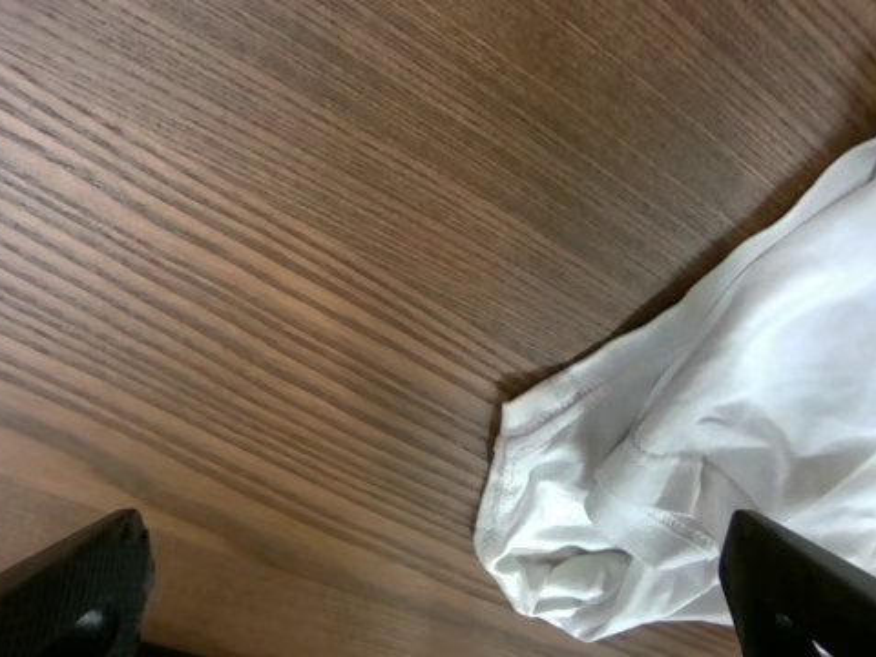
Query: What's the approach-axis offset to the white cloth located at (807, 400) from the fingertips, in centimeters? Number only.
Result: 11.4
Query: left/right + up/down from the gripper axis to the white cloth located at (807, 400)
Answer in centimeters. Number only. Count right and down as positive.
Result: [+13.6, +4.7]
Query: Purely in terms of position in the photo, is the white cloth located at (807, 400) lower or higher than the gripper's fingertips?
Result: higher
